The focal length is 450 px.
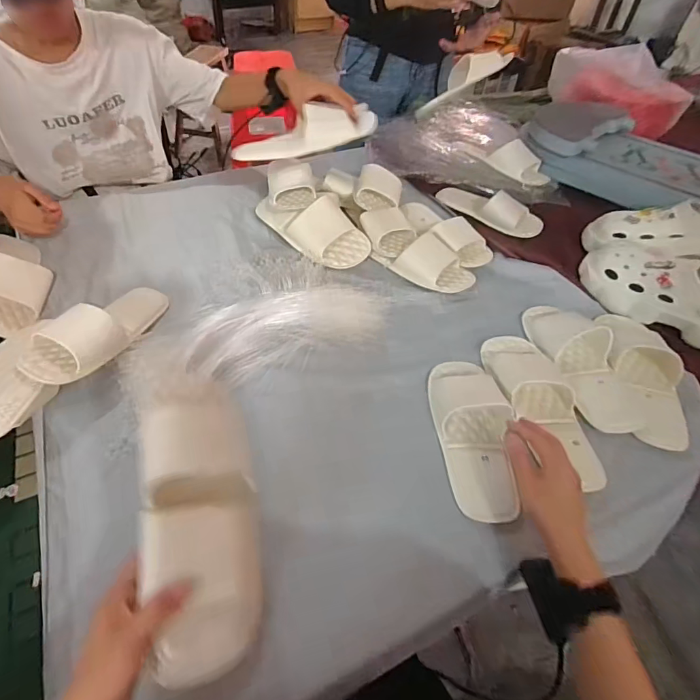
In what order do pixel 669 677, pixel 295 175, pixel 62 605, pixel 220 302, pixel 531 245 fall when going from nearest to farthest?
1. pixel 62 605
2. pixel 220 302
3. pixel 295 175
4. pixel 531 245
5. pixel 669 677

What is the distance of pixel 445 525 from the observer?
57.8cm

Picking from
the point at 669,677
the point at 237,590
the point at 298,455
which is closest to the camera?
the point at 237,590

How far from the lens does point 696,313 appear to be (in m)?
0.758

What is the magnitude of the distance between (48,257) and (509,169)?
102.2 centimetres

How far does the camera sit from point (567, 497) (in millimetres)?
500

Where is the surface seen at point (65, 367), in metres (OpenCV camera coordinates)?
(-0.389, 0.023, 0.583)

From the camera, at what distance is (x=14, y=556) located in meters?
0.492

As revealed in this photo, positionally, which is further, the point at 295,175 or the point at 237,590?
the point at 295,175

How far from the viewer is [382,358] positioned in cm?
70.9

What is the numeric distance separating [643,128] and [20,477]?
1676mm

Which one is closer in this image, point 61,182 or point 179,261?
point 179,261

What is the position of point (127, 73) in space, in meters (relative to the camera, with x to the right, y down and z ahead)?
(-0.531, -0.658, 0.944)

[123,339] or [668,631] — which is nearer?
[123,339]

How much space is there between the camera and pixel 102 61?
91.0cm

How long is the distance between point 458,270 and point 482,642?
85.0 cm

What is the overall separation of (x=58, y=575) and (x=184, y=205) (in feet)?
2.390

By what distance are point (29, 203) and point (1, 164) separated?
372mm

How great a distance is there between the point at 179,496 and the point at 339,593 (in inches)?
11.16

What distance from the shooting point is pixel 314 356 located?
0.702m

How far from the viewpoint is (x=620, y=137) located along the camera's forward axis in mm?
1205

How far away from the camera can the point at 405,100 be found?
128.8 cm

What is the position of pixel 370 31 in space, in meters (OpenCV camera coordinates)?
(0.055, -0.882, 1.148)
